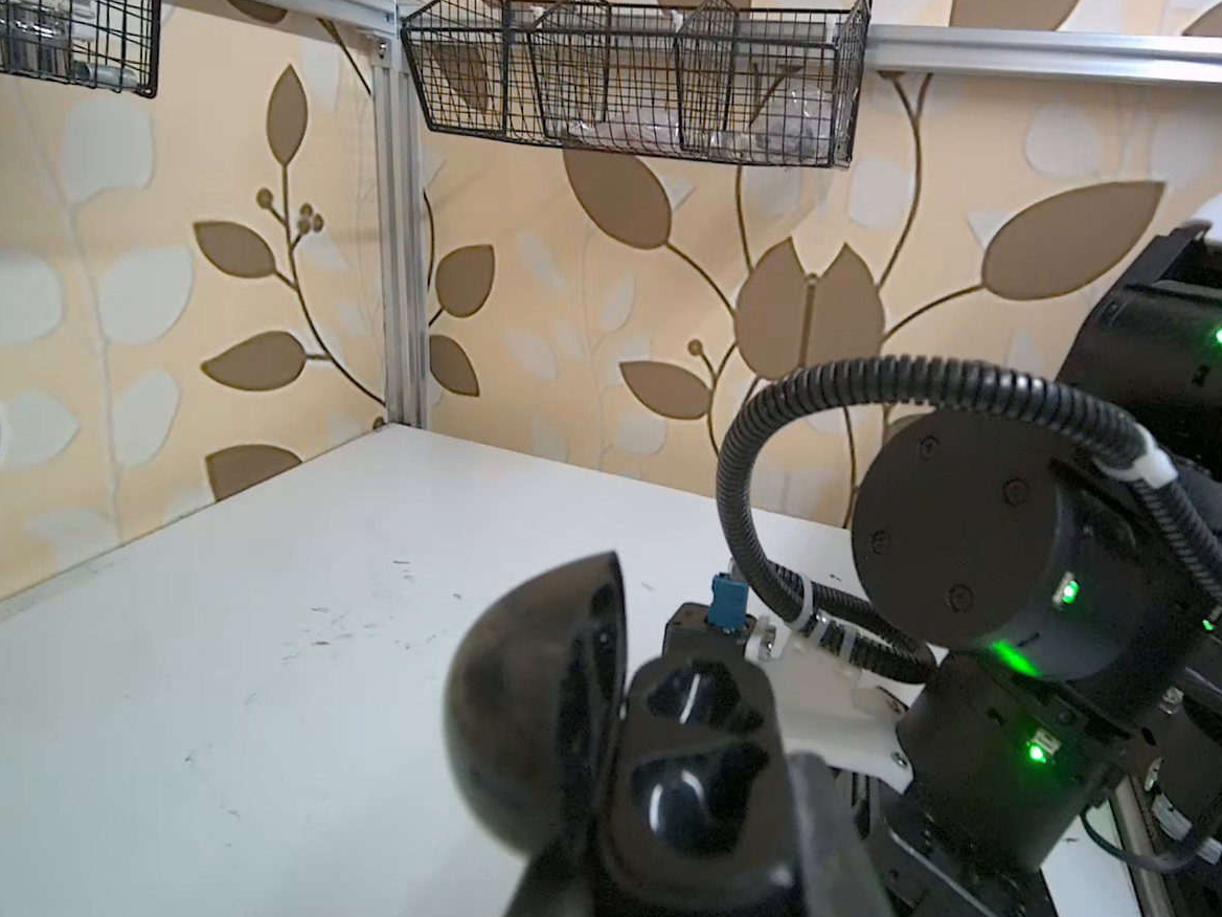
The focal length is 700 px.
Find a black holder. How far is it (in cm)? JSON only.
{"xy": [724, 84], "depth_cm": 60.8}
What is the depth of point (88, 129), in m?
0.506
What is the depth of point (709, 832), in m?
0.077
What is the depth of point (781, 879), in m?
0.068
